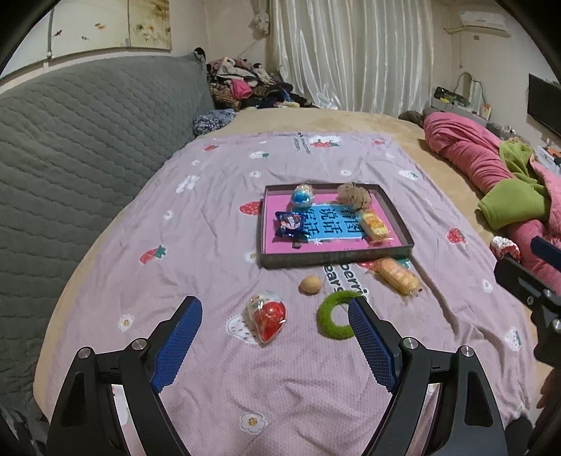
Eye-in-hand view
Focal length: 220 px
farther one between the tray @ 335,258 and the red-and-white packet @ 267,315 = tray
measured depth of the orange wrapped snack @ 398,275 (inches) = 13
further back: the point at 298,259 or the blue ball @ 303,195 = blue ball @ 303,195
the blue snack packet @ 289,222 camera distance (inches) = 17
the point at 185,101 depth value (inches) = 40
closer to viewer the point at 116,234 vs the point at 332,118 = point at 116,234
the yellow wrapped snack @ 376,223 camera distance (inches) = 17
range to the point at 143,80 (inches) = 25
